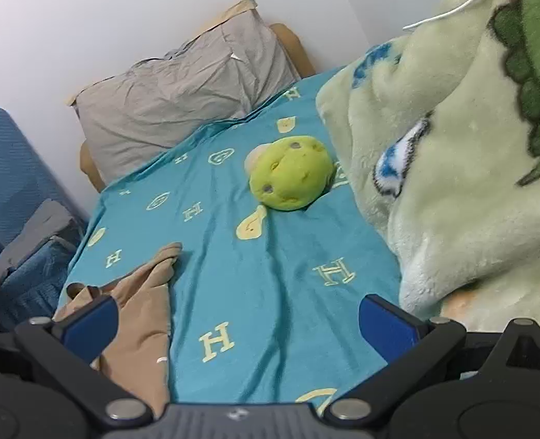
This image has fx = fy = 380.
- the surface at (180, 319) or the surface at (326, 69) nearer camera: surface at (180, 319)
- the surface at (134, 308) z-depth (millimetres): 523
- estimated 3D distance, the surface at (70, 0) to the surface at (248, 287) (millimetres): 1185
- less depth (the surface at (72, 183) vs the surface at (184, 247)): surface at (184, 247)
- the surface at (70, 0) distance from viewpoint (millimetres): 1023
